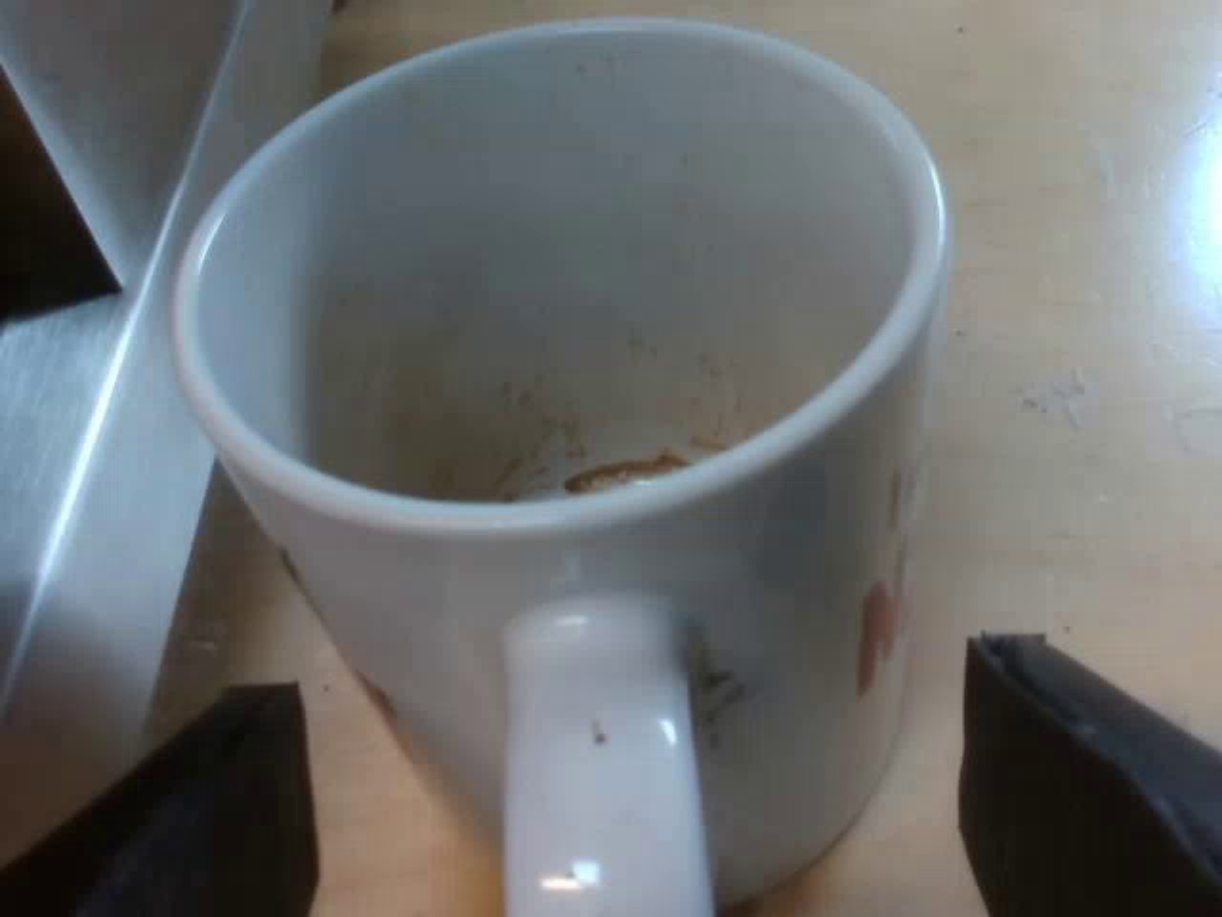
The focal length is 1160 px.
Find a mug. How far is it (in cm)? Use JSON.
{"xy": [558, 335], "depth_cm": 17.8}
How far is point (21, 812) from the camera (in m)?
0.145
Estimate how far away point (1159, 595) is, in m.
0.194
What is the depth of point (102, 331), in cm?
18.6
